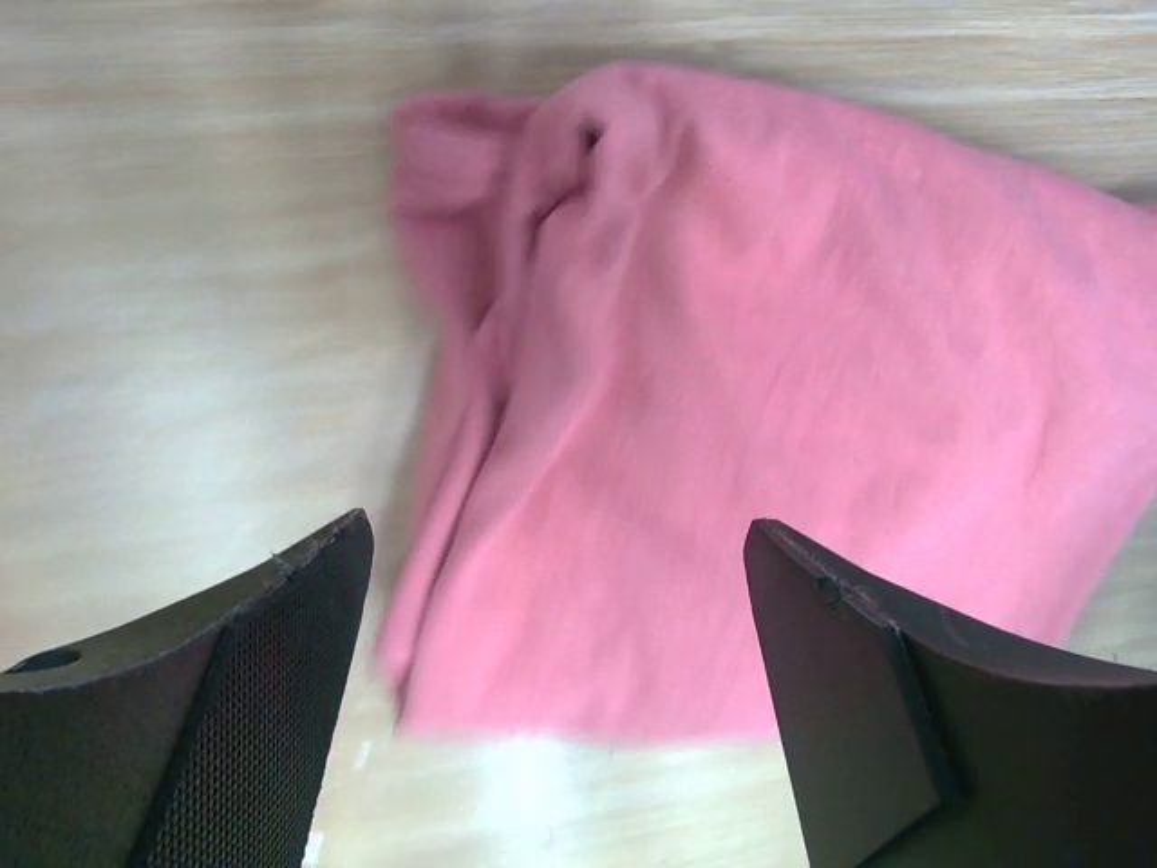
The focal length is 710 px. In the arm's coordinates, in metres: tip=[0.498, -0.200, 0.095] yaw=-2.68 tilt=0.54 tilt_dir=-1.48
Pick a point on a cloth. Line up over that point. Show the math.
Cloth: at (729, 302)
Going straight down, the gripper lands at: (522, 428)
Gap right in the image ≈ 0.060 m
Gap up in the image ≈ 0.033 m
Image right, in the arm's axes = (cos(yaw), sin(yaw)) = (cos(-2.68), sin(-2.68)) = (-0.895, -0.445)
Image up, in the arm's axes = (-sin(yaw), cos(yaw)) = (0.445, -0.895)
Move = gap right × image right + gap up × image up = 0.060 × (-0.895, -0.445) + 0.033 × (0.445, -0.895) = (-0.039, -0.056) m
New position = tip + move = (0.498, -0.200) + (-0.039, -0.056) = (0.459, -0.256) m
Length of the move = √((-0.039)² + (-0.056)²) = 0.068 m
Already lined up (within 0.02 m)? 0.068 ≥ 0.02, so no
